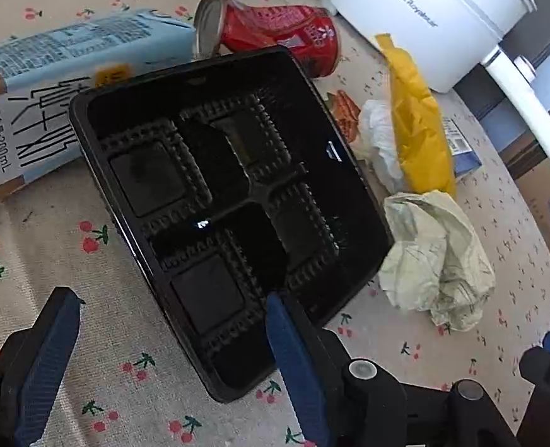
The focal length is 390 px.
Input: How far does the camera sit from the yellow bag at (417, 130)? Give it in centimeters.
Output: 20.6
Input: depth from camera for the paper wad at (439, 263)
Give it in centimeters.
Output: 17.6
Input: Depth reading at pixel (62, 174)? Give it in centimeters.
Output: 14.2
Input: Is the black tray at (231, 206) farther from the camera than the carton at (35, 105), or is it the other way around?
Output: black tray
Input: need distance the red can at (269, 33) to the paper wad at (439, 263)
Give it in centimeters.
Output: 15.2
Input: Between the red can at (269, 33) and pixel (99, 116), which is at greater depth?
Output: red can at (269, 33)
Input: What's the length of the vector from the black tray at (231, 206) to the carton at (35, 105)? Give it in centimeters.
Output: 7.6
